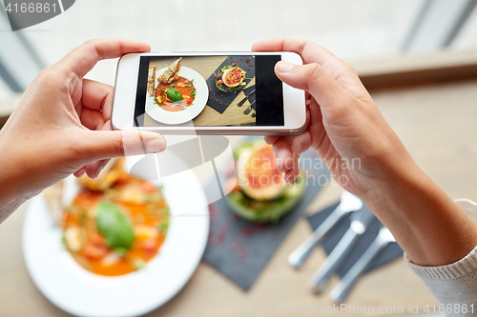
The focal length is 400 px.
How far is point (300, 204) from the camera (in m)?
0.61
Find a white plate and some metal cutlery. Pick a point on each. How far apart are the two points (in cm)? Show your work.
White plate: pixel (124, 287), depth ≈ 55.1 cm
Metal cutlery: pixel (342, 249), depth ≈ 57.4 cm
Difference in the image plane ≈ 30.6 cm
Depth difference = 57.4 - 55.1 = 2.3 cm
Total distance = √(difference in the image plane² + depth difference²) = √(30.6² + 2.3²) = 30.7 cm
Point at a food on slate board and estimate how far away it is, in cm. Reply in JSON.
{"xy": [261, 186], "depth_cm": 59.0}
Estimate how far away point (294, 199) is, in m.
0.59
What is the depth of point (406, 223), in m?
0.45
